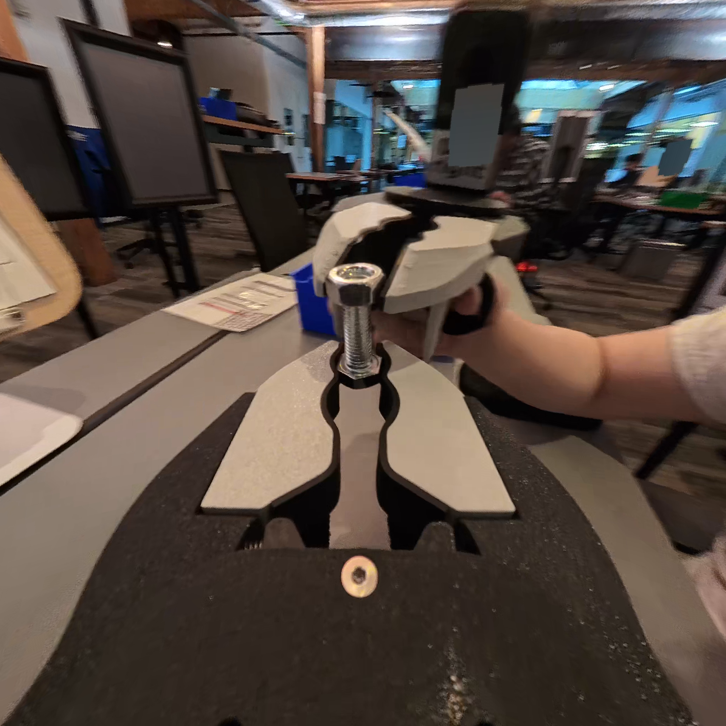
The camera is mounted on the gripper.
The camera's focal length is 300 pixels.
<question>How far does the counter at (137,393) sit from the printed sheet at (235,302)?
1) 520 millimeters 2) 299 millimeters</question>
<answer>2)</answer>
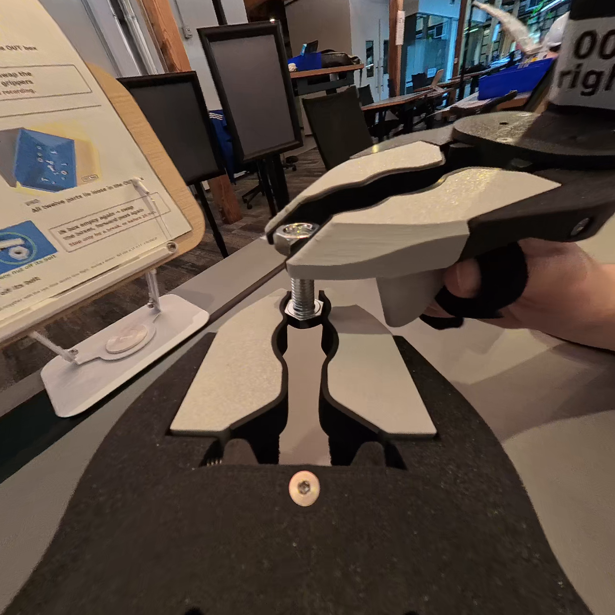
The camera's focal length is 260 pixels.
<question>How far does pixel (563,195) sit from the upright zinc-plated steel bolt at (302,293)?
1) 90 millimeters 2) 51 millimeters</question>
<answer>1)</answer>
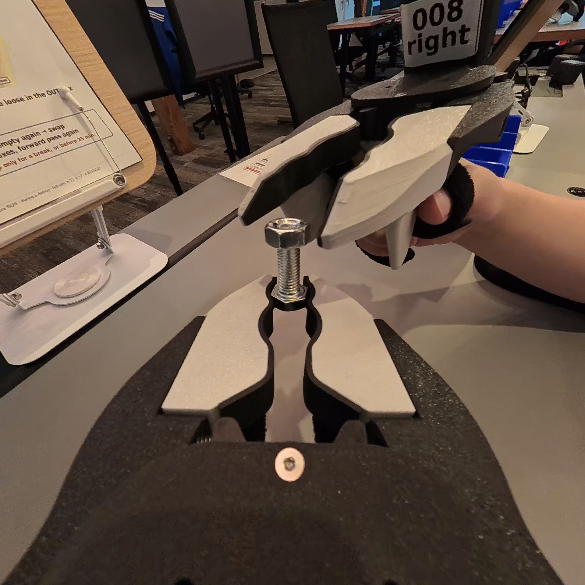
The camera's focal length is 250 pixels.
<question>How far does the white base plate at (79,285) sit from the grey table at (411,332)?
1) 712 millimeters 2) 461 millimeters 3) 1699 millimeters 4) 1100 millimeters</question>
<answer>2)</answer>
